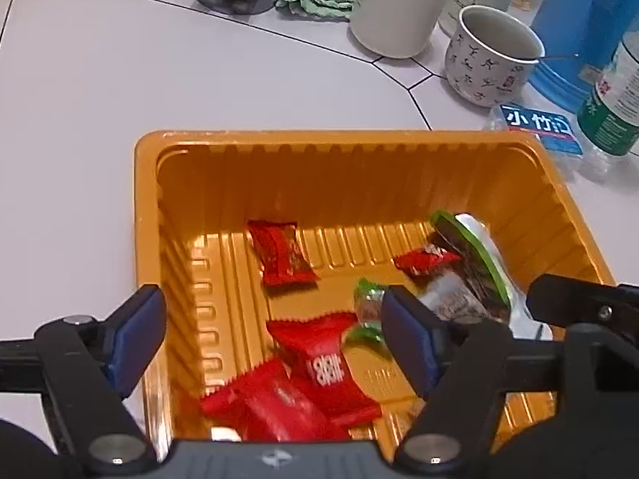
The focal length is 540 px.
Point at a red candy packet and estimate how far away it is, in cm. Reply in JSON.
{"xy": [427, 259], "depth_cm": 33.3}
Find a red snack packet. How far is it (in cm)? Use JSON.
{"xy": [311, 344], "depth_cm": 26.8}
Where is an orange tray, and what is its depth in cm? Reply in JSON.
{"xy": [359, 194], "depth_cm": 34.8}
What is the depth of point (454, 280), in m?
0.32
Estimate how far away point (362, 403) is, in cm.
25.8
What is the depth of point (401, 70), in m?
0.51
